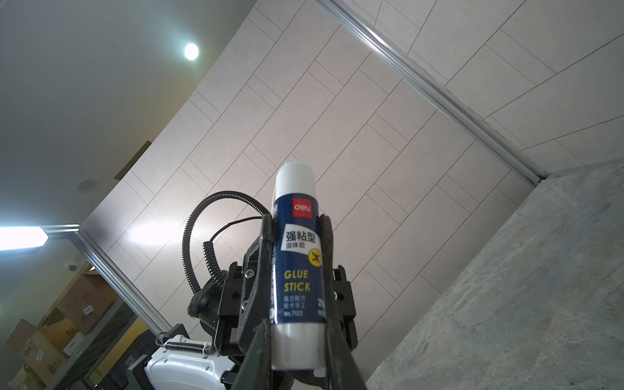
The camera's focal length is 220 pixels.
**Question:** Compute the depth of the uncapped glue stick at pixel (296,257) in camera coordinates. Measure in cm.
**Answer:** 9.8 cm.

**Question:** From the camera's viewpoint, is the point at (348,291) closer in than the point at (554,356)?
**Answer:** Yes.

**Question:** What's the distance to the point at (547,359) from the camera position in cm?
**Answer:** 29.7 cm.

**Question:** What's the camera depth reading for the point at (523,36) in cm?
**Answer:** 40.6 cm.

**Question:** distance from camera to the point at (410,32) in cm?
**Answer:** 56.4 cm.

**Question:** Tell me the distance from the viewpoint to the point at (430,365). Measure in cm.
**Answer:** 43.9 cm.

